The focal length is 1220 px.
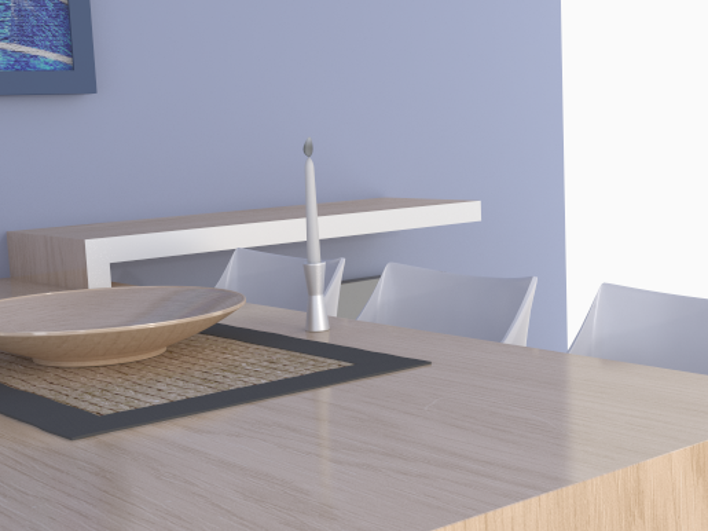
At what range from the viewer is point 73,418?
160cm

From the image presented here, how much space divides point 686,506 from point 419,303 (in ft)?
4.12

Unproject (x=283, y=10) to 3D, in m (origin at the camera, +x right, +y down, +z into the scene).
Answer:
(-0.21, -0.78, 3.77)

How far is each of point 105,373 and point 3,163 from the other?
1.53 metres

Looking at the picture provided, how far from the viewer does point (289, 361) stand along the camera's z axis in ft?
6.32

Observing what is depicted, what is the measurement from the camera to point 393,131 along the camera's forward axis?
4072 millimetres

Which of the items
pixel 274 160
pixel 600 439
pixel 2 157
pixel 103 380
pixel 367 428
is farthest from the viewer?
pixel 274 160

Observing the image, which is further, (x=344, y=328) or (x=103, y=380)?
(x=344, y=328)

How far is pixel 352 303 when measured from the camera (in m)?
3.91

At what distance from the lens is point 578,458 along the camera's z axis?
4.28ft

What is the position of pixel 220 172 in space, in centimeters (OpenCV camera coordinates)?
(-40, -28, 367)

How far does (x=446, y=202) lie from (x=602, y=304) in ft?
5.15

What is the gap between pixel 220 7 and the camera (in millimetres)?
3636

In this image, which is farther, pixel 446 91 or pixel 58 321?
pixel 446 91

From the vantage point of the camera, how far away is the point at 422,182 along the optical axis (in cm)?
416

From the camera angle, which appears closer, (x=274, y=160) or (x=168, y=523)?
(x=168, y=523)

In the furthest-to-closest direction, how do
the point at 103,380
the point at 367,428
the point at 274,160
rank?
the point at 274,160 > the point at 103,380 > the point at 367,428

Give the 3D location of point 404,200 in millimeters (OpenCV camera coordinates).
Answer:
(163, -207, 3876)

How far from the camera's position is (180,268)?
3606 millimetres

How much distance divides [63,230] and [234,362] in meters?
1.43

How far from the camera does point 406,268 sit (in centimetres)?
258

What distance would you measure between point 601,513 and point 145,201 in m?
2.47

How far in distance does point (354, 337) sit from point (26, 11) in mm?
1575
